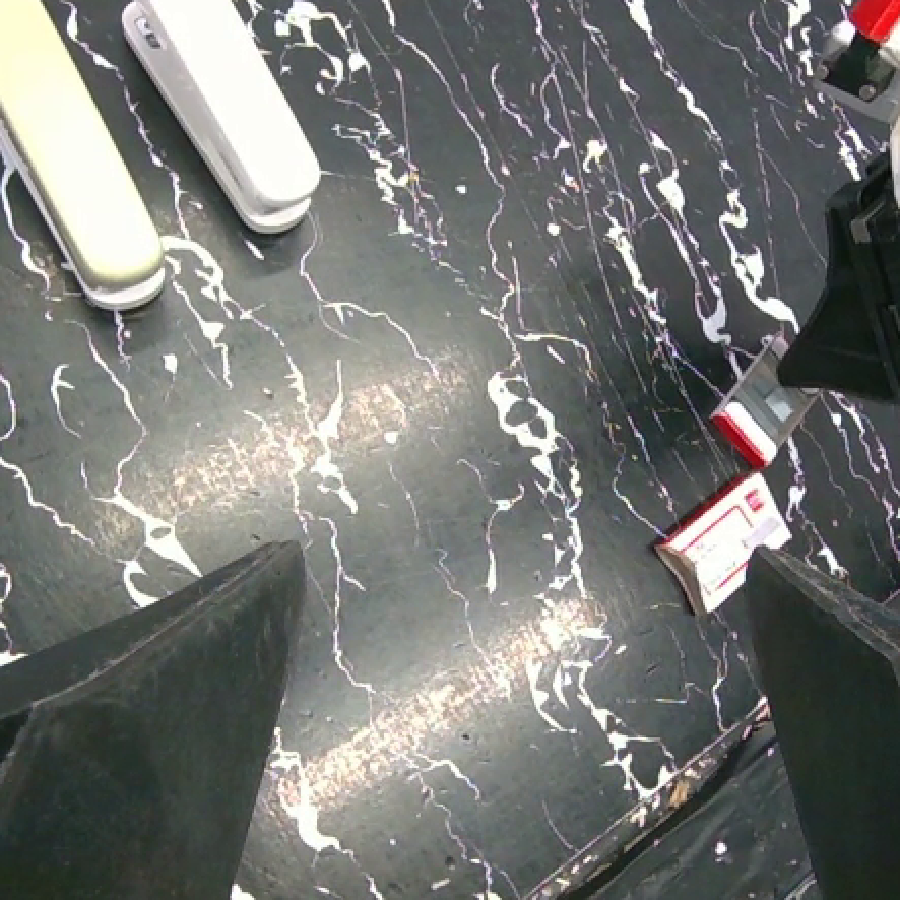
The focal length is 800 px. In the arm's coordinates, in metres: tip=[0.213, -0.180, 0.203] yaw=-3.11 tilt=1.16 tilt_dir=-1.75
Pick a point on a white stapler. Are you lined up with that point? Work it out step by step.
White stapler: pixel (189, 39)
Going straight down, the gripper lands at: (321, 612)
Error right in the picture ≈ -0.072 m
Error up in the picture ≈ 0.201 m
Picture right, in the arm's axes = (cos(yaw), sin(yaw)) = (cos(-3.11), sin(-3.11)) = (-1.000, -0.032)
Picture up, in the arm's axes = (-sin(yaw), cos(yaw)) = (0.032, -1.000)
Move = error right · picture right + error up · picture up = -0.072 · (-1.000, -0.032) + 0.201 · (0.032, -1.000) = (0.078, -0.199) m
New position = tip + move = (0.213, -0.180) + (0.078, -0.199) = (0.291, -0.379) m
Length of the move = √(0.078² + (-0.199)²) = 0.214 m
Lined up (within 0.02 m)? 0.214 ≥ 0.02, so no
